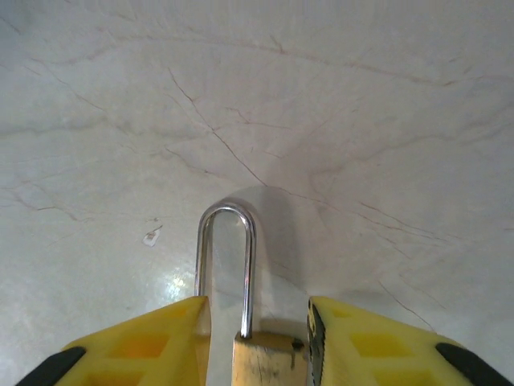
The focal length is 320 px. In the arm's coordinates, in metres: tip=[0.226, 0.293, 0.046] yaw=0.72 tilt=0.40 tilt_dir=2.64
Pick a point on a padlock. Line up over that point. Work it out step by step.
Padlock: pixel (269, 363)
Where the gripper would land: (270, 272)
Error right in the picture: about 0.000 m
Error up in the picture: about -0.032 m
Picture right, in the arm's axes = (cos(yaw), sin(yaw)) = (cos(0.72), sin(0.72)) = (0.752, 0.659)
Picture up, in the arm's axes = (-sin(yaw), cos(yaw)) = (-0.659, 0.752)
Move = error right * picture right + error up * picture up = 0.000 * (0.752, 0.659) + (-0.032) * (-0.659, 0.752) = (0.021, -0.024) m
Target = tip + move = (0.226, 0.293) + (0.021, -0.024) = (0.247, 0.269) m
Length of the move = sqrt(0.021^2 + (-0.024)^2) = 0.032 m
Lined up before moving (within 0.02 m)? 0.032 >= 0.02, so no
